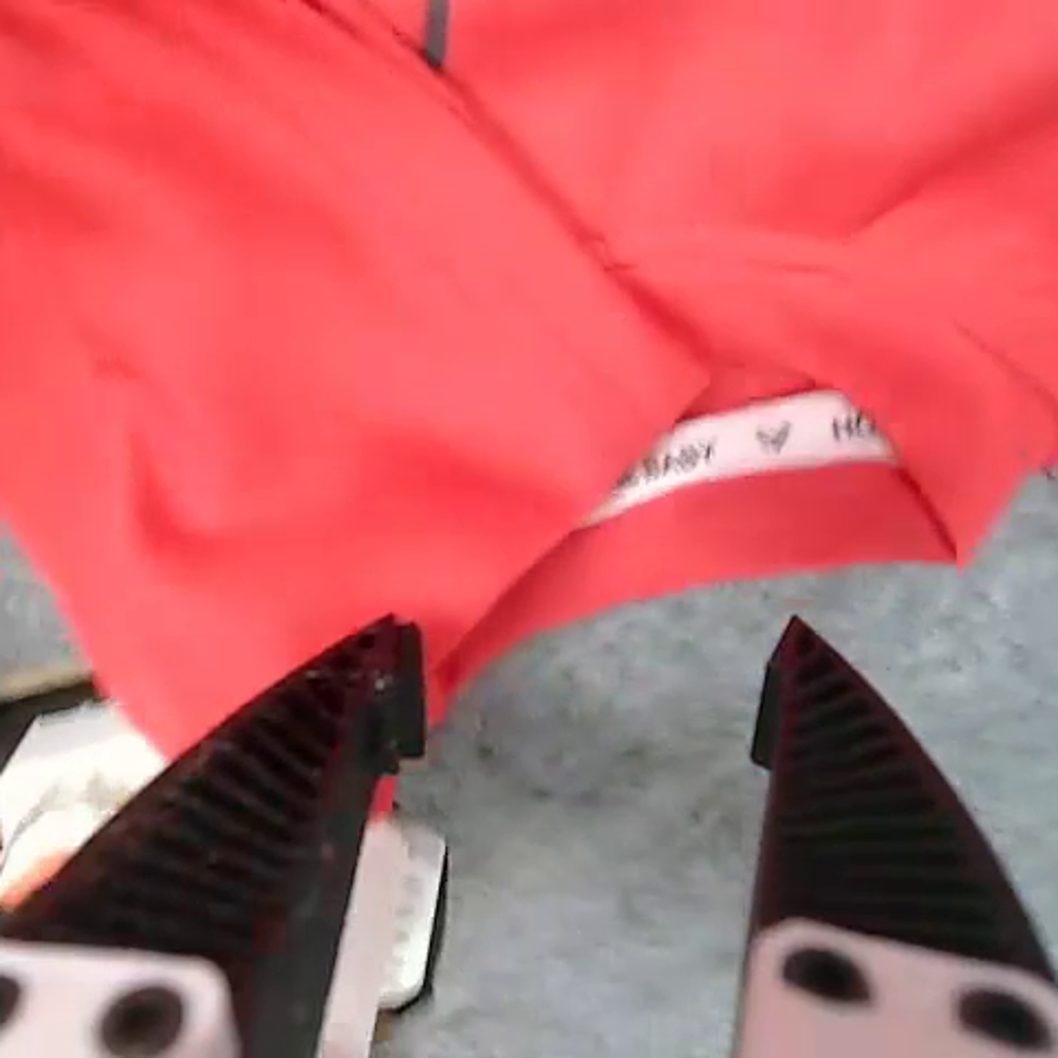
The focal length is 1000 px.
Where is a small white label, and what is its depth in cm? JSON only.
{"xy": [803, 430], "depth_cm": 15.8}
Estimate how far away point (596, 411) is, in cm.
16.1
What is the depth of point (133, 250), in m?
0.155
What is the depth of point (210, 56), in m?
0.137
